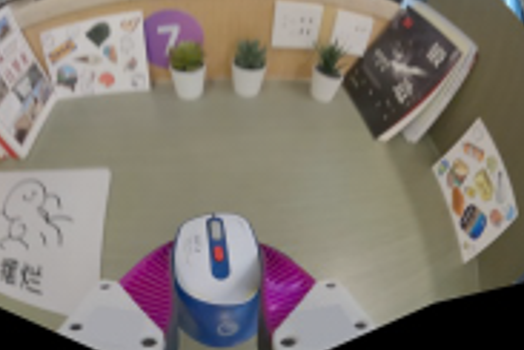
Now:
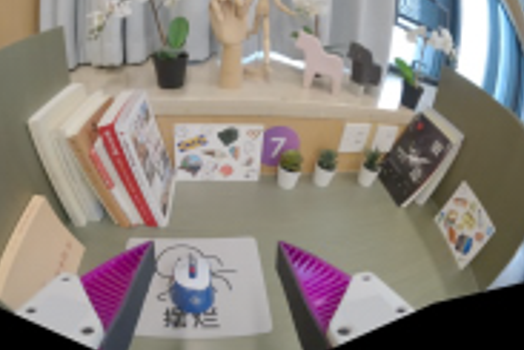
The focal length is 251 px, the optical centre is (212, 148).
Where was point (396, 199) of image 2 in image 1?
[372, 127]
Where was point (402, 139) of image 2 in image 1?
[381, 39]
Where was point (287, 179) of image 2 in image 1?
[186, 84]
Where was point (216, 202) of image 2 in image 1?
[86, 121]
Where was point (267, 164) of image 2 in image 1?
[161, 66]
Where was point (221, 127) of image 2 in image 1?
[89, 24]
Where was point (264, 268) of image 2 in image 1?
[110, 218]
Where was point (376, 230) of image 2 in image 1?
[327, 173]
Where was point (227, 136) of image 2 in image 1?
[97, 34]
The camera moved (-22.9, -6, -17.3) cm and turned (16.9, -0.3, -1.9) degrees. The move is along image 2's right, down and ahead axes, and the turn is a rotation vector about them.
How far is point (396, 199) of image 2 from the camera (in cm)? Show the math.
Match in image 1: (372, 127)
Lens distortion: too large to triangulate
Estimated depth ≈ 55.4 cm
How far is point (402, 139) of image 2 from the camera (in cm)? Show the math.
Match in image 1: (381, 39)
Lens distortion: too large to triangulate
Estimated depth ≈ 59.7 cm
